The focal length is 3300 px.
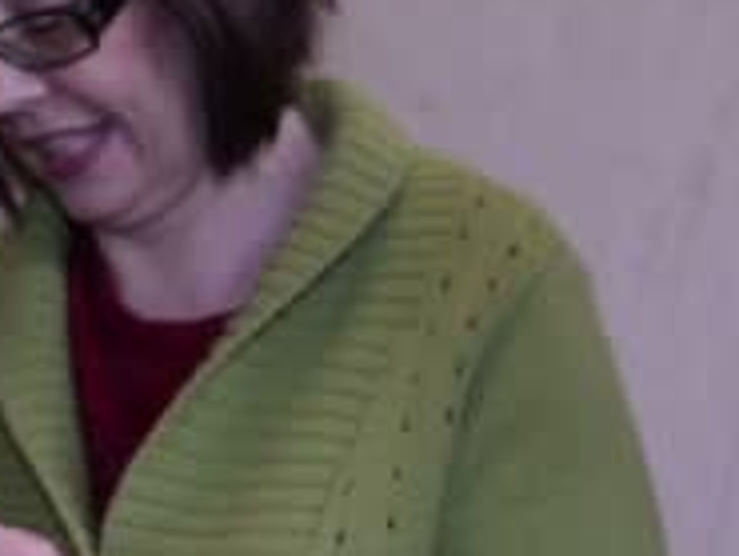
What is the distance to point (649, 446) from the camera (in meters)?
2.44

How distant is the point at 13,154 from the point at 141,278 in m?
0.10

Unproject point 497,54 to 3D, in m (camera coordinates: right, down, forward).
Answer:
(0.10, -0.17, 2.51)

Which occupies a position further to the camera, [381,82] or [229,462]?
[381,82]

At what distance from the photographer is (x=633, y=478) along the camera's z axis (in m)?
1.78

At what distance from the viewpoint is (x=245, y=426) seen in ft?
6.06

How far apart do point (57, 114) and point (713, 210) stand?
68cm

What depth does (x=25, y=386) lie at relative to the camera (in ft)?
6.31

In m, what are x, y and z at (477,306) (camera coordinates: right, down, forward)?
(0.06, 0.02, 1.82)

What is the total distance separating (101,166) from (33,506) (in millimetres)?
203

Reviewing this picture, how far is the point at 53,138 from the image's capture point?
1888 millimetres

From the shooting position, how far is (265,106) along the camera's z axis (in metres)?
1.91

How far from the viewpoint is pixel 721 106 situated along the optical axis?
2.40 m

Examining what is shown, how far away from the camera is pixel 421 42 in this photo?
2.54 metres

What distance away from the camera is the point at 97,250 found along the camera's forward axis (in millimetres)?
2014

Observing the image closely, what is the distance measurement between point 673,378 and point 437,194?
1.95ft

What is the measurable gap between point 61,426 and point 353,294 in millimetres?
187

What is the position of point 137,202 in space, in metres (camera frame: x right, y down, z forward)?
(-0.13, -0.04, 1.91)

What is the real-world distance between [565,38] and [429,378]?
0.71 meters

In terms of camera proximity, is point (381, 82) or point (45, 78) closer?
point (45, 78)
